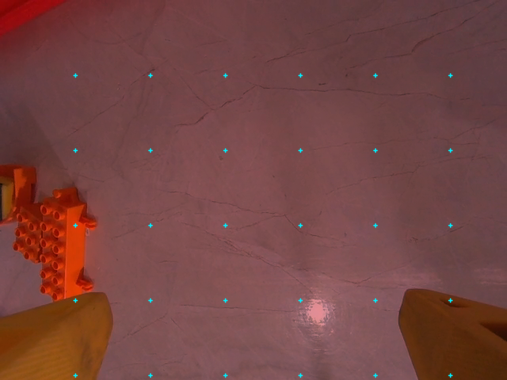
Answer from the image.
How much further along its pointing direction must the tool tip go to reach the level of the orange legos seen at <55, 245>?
about 15.4 cm
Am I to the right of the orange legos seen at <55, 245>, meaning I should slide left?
yep
